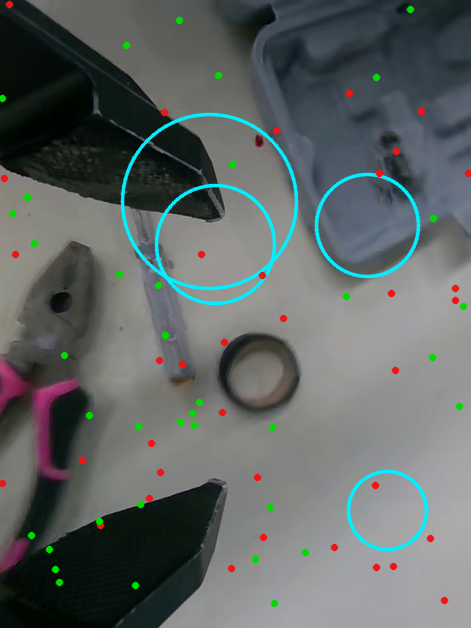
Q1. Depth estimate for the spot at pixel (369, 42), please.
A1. Close to 20.9 centimeters.

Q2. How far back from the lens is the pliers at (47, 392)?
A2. Approximately 15.7 centimeters.

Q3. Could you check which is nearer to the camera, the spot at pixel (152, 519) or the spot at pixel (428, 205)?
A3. The spot at pixel (152, 519) is closest.

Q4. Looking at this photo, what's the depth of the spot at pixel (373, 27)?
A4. Its depth is about 20.9 centimeters.

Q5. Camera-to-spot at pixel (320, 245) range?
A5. The camera is 21.5 centimeters from the spot at pixel (320, 245).

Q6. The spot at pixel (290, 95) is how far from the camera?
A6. That's 19.5 centimeters.

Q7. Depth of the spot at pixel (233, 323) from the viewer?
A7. It's roughly 20.7 centimeters from the lens.

